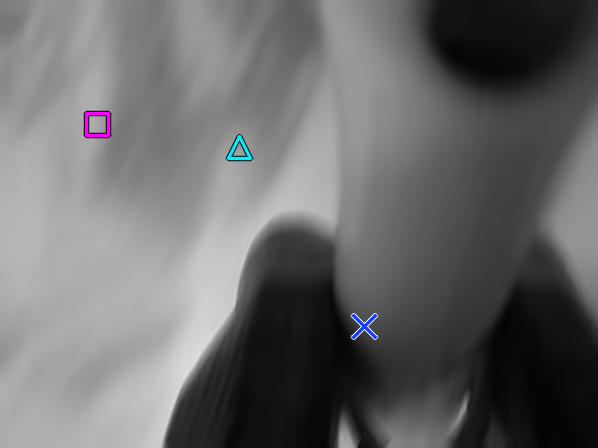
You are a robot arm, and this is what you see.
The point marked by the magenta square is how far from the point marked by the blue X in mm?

Estimated: 668mm.

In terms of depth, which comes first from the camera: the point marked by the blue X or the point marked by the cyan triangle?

The point marked by the blue X, it seems.

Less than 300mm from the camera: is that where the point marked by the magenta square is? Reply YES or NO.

NO

